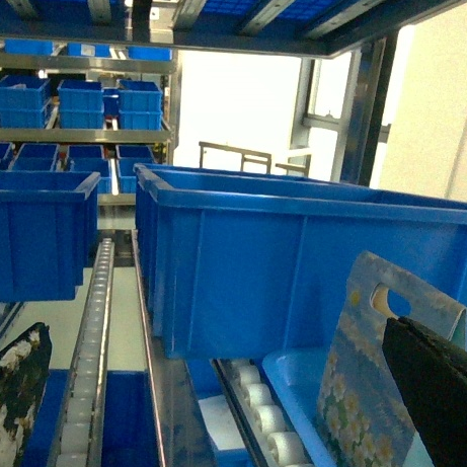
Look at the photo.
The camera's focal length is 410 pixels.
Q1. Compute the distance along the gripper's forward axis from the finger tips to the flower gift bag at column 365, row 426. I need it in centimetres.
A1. About 9.9 cm along the axis.

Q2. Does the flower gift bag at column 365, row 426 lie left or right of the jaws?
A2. Right for the flower gift bag at column 365, row 426.

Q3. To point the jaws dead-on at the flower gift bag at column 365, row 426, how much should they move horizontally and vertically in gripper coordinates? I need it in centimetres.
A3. It's 11.2 cm right and 17.9 cm down.

